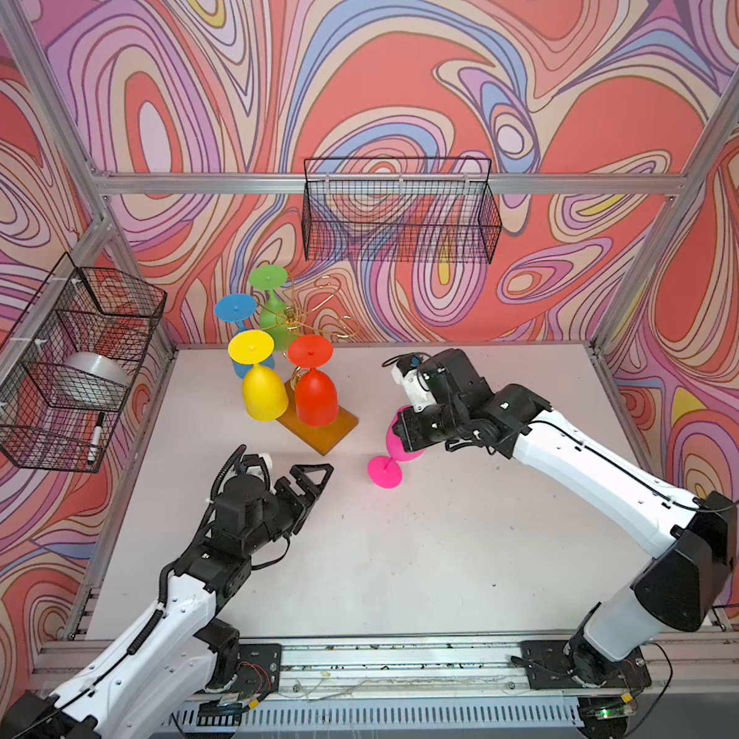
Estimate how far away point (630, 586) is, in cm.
55.0
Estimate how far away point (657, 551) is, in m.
0.452
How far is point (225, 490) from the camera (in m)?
0.622
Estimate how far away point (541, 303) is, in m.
1.183
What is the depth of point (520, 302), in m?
1.182
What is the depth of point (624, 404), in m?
1.170
